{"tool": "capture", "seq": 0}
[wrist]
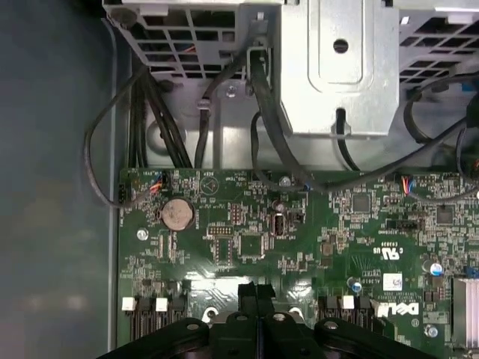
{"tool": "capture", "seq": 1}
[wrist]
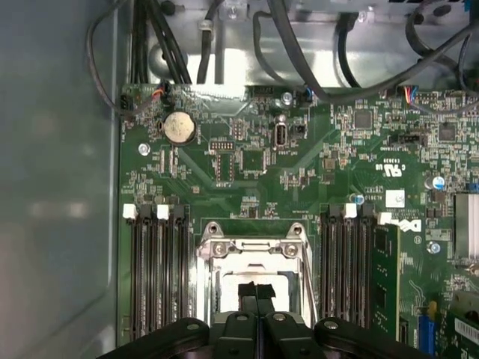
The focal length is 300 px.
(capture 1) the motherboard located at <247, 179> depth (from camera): 7.8 inches
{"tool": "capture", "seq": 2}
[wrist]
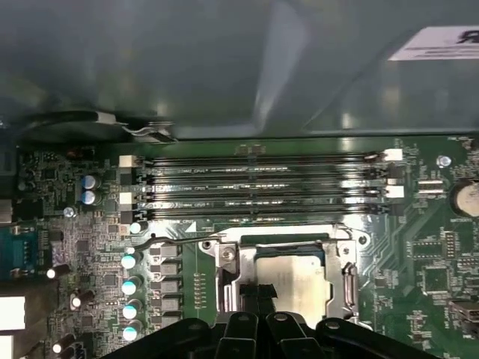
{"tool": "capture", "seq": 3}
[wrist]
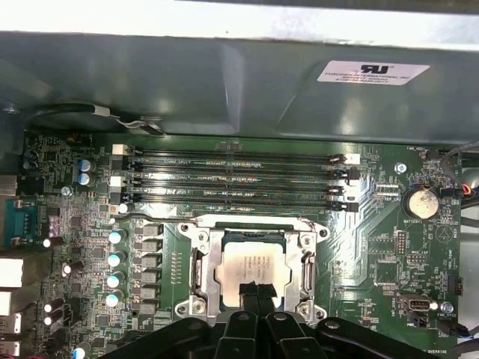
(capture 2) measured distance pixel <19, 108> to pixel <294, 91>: 4.2 inches
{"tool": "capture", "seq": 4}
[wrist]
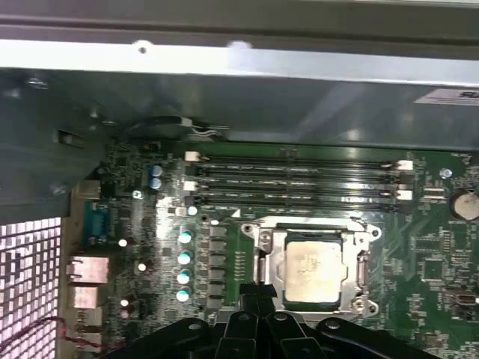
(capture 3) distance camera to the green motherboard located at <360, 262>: 8.0 inches
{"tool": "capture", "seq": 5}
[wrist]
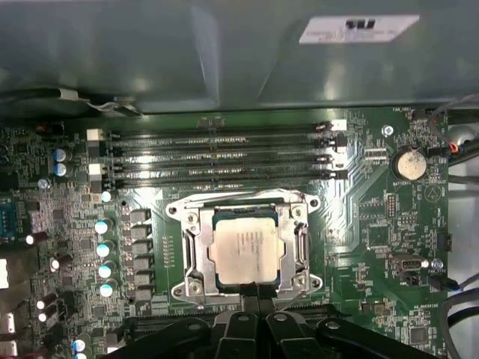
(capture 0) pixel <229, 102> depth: 8.4 inches
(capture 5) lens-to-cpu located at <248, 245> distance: 7.6 inches
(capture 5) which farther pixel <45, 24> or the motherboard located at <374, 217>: the motherboard located at <374, 217>
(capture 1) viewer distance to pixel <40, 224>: 4.8 inches
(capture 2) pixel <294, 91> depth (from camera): 4.1 inches
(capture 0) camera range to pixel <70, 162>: 5.6 inches
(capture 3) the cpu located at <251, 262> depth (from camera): 7.7 inches
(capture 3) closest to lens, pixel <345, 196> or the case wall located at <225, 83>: the case wall located at <225, 83>
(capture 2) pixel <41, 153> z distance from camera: 7.1 inches
